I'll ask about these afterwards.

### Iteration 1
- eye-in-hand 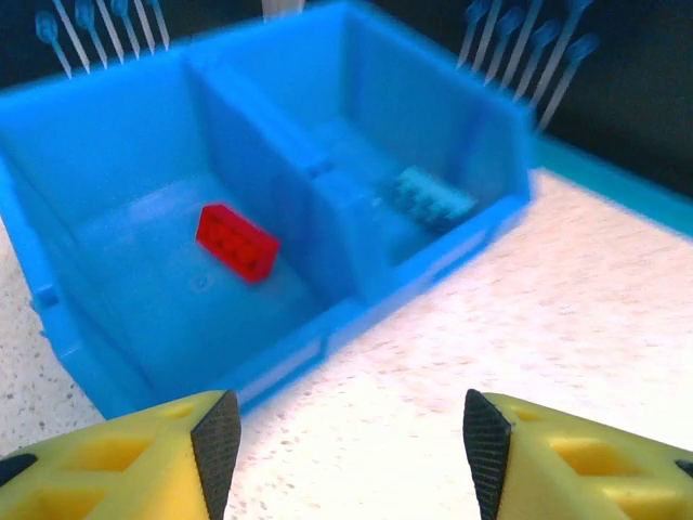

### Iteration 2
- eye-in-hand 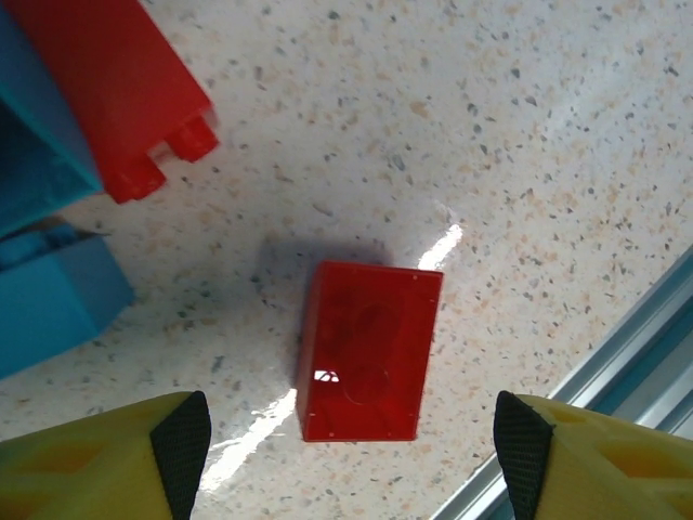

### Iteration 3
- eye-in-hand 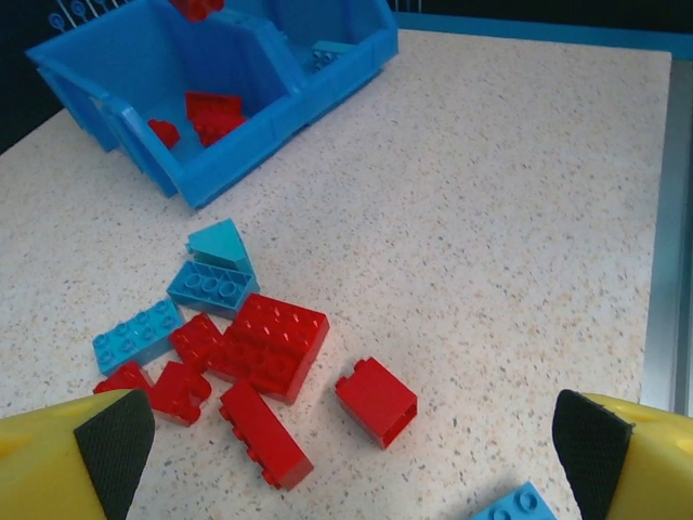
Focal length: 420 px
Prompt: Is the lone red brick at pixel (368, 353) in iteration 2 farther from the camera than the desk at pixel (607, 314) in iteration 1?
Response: No

